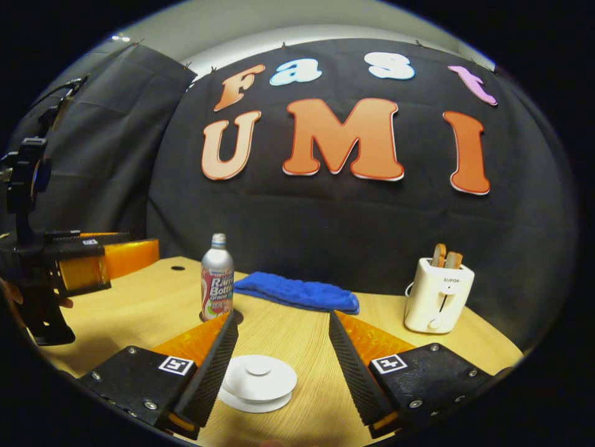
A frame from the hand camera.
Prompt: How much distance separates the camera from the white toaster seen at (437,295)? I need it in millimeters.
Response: 284 mm from the camera.

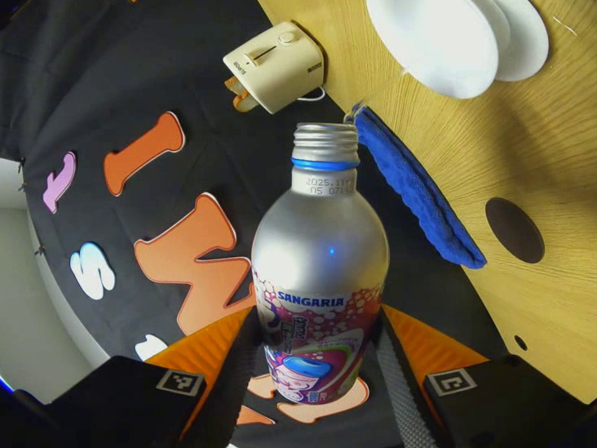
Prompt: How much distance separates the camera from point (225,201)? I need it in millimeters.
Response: 596 mm from the camera.

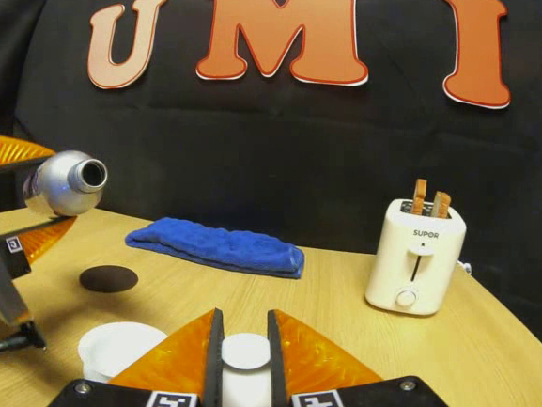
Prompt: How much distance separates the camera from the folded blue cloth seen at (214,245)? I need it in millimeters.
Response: 565 mm from the camera.

